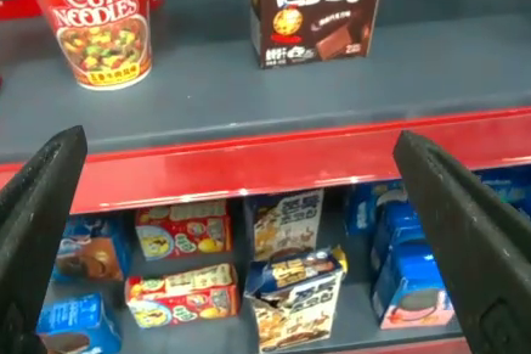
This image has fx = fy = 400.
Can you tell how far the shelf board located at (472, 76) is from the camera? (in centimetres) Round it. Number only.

30

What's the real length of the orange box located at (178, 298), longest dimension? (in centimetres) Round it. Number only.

16

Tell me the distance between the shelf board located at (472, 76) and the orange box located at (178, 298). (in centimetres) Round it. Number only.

44

